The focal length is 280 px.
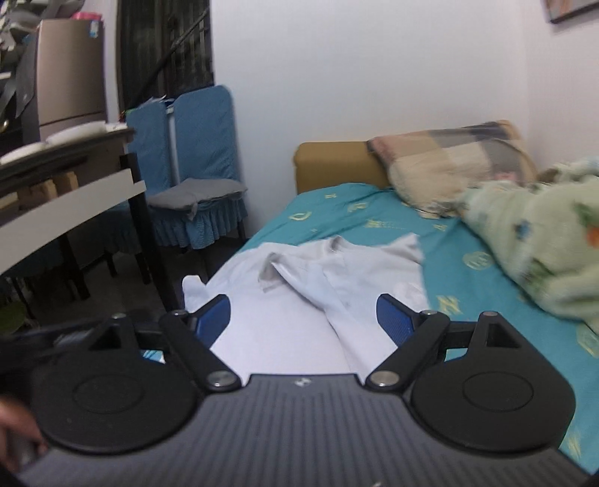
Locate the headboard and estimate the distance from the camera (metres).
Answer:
[337, 165], 1.093 metres

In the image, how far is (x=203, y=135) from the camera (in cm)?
129.3

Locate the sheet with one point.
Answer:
(468,281)

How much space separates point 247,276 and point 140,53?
179.1cm

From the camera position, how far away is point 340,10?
37.25 inches

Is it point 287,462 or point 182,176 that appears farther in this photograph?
point 182,176

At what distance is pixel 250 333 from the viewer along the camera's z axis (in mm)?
402

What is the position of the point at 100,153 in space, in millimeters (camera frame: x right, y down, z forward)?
(-615, -237, 651)

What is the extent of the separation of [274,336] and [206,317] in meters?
0.319

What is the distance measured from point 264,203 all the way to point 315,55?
2.528 feet

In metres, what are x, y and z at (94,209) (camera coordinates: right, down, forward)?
(-0.548, -0.058, 0.576)

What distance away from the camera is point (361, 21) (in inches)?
37.37

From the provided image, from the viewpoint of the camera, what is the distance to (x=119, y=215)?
111.9cm

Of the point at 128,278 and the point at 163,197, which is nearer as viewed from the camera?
the point at 163,197

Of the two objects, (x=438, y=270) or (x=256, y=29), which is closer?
(x=438, y=270)

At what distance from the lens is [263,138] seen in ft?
4.219

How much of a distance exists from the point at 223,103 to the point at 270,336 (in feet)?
3.933

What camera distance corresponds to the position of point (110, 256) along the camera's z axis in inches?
52.78

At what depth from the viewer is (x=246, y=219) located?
1.501 m
